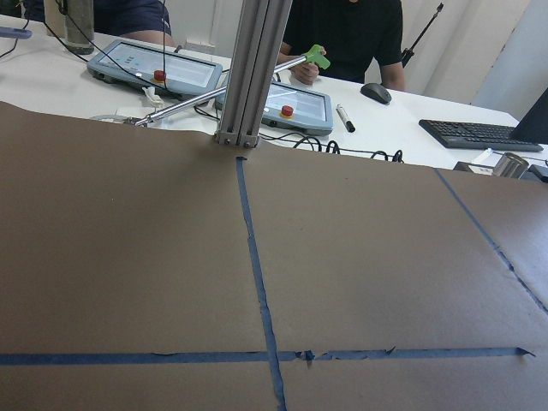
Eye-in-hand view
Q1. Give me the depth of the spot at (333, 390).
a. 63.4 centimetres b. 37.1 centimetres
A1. b

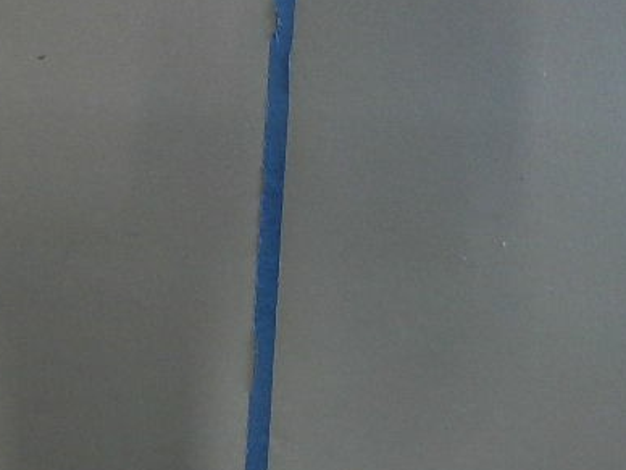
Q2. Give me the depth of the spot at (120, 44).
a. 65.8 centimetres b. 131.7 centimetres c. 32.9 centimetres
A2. c

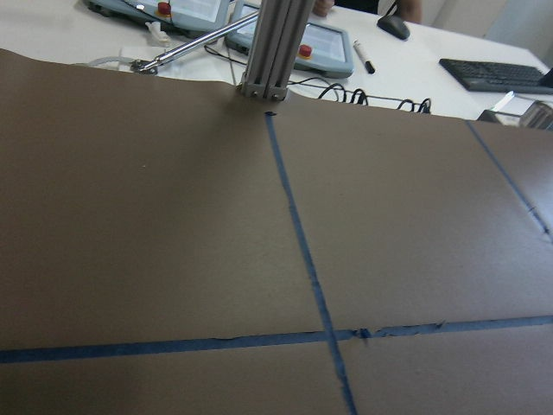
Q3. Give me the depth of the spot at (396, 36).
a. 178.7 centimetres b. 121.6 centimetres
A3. b

